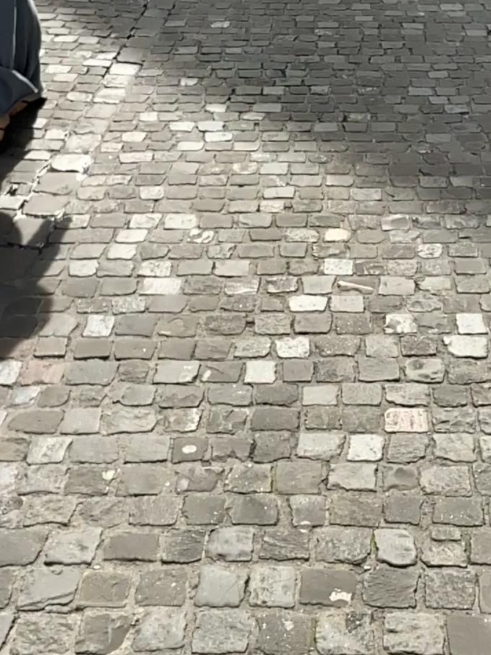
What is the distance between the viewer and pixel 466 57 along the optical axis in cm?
475

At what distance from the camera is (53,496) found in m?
2.37

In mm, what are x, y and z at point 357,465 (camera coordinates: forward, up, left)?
(2422, -285, -235)

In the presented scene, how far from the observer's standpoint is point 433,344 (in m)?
2.82

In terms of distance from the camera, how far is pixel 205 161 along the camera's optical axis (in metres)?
3.90

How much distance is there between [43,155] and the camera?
4.01 m

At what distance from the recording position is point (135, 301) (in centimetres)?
308

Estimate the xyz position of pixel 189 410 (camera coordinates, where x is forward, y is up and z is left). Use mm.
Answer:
(2624, -184, 124)

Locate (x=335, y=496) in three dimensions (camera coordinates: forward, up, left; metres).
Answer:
(2.33, -0.34, -0.18)

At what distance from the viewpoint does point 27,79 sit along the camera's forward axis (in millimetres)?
3926

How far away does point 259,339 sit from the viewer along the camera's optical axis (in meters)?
2.88

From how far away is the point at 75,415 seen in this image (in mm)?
2624
